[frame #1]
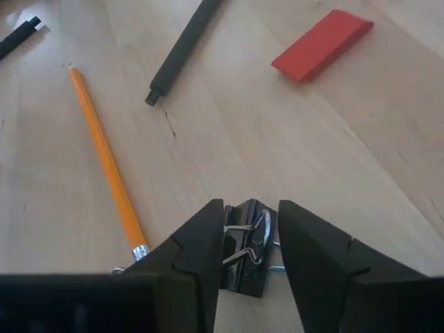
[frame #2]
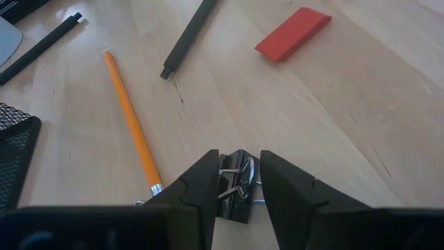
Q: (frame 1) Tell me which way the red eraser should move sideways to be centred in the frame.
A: left
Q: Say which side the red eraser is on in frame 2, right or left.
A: right
